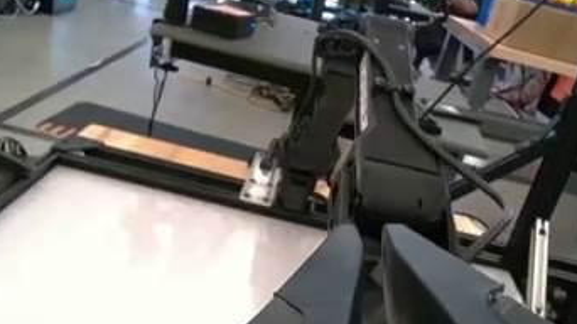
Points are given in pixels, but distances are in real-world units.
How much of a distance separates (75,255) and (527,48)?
208.9cm

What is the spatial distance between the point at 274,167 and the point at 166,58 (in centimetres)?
48.5

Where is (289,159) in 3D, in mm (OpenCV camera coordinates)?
(2, -4, 800)

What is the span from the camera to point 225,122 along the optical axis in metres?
3.120

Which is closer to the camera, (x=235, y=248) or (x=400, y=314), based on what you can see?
(x=400, y=314)

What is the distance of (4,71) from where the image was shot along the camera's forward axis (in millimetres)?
3073

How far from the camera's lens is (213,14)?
118.6 cm

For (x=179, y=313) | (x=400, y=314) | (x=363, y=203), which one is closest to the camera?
(x=400, y=314)

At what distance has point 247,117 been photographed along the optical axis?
10.639 feet

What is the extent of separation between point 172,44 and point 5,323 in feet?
2.438

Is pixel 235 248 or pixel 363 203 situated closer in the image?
pixel 363 203

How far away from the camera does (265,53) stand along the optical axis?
1.161m

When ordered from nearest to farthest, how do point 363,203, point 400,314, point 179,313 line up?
1. point 400,314
2. point 363,203
3. point 179,313

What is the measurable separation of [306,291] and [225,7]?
1212mm

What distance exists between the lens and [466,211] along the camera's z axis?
0.987m

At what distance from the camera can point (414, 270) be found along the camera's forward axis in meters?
0.082

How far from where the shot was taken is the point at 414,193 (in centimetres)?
32.5

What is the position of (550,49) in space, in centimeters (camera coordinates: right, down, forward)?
(109.2, -46.7, 220.8)

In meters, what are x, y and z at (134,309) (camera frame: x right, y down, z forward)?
(-0.165, 0.159, 0.595)

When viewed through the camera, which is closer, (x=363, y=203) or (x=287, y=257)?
(x=363, y=203)

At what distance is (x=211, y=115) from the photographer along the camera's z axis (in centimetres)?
315.4

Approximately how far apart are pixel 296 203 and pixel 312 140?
0.118 m

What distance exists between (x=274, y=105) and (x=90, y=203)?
110.53 inches
